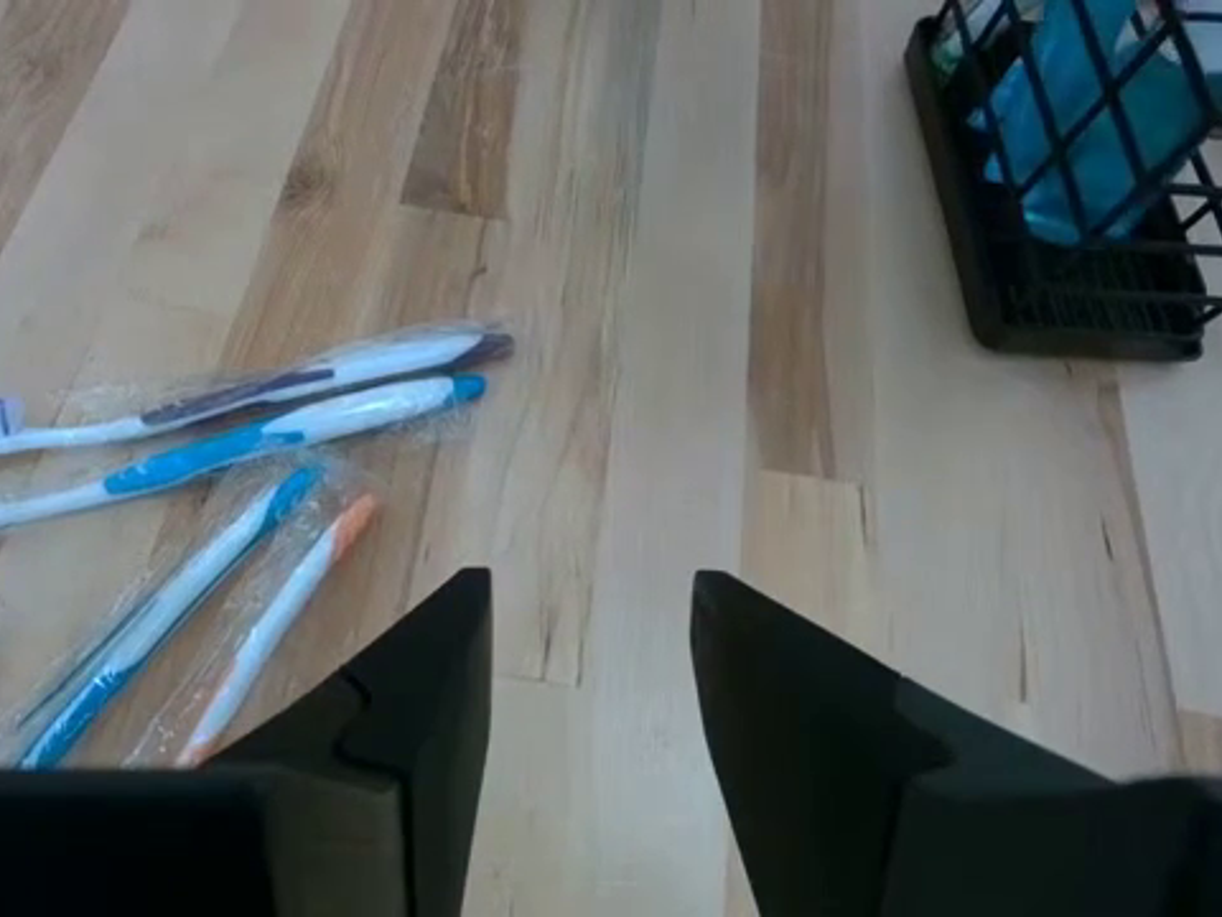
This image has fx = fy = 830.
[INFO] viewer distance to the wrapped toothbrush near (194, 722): 22 cm.
